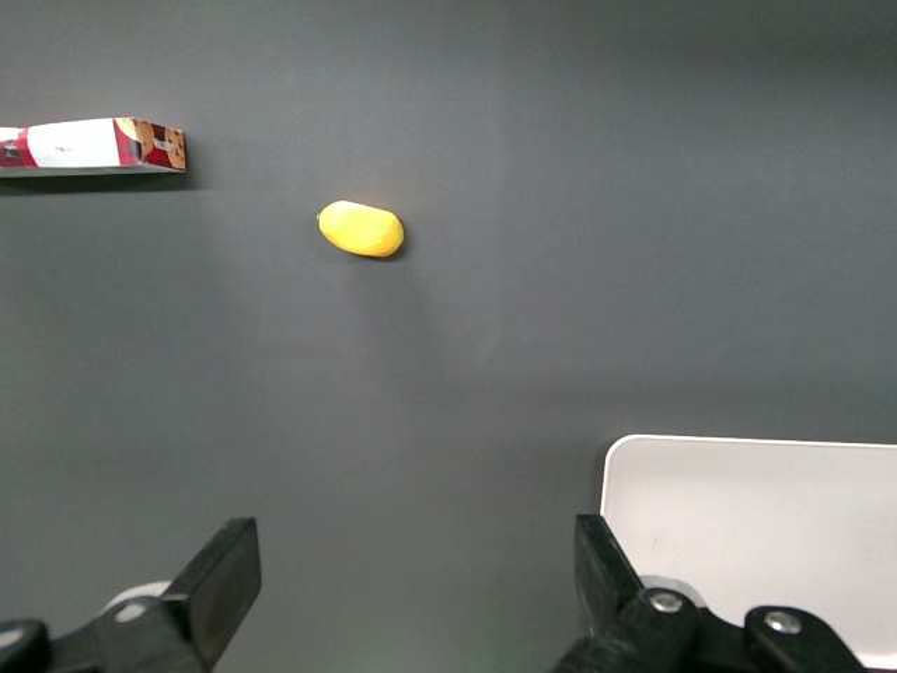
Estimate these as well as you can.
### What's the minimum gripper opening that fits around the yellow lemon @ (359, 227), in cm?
about 5.0 centimetres

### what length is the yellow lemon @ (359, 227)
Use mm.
about 88 millimetres

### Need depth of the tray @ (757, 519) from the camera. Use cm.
about 61.1 centimetres

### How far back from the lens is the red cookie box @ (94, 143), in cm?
about 48.3 centimetres

